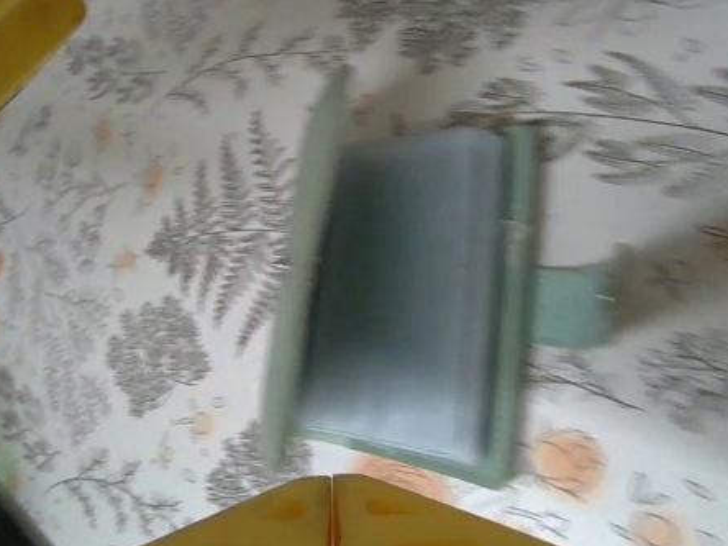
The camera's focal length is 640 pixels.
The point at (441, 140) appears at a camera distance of 20.7 cm.
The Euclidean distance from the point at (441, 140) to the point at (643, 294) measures 7.7 cm.
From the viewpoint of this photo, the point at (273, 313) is 24.6 cm away.
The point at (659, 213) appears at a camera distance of 17.0 cm.
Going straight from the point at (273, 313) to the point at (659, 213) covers 13.9 cm.
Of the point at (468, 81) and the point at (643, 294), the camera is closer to the point at (643, 294).
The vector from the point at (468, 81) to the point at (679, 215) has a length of 7.8 cm.
